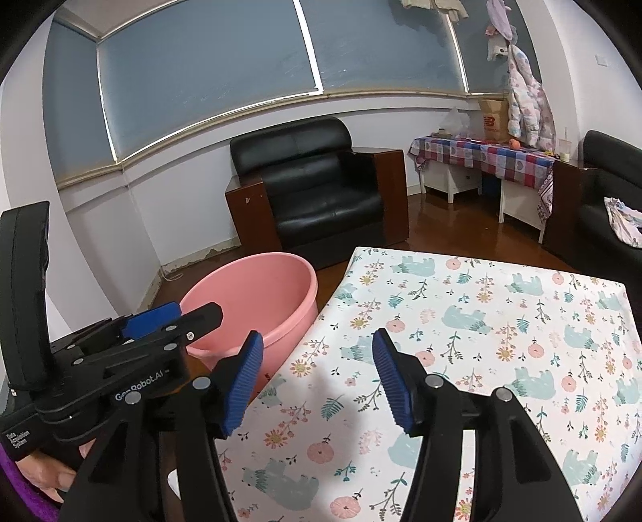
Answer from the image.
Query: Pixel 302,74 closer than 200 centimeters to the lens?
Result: yes
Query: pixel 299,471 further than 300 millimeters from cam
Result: no
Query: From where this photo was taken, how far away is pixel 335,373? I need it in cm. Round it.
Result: 24
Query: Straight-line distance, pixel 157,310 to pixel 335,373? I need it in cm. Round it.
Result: 18
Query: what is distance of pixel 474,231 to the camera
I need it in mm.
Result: 1343
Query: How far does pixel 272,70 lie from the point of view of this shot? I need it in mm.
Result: 1272
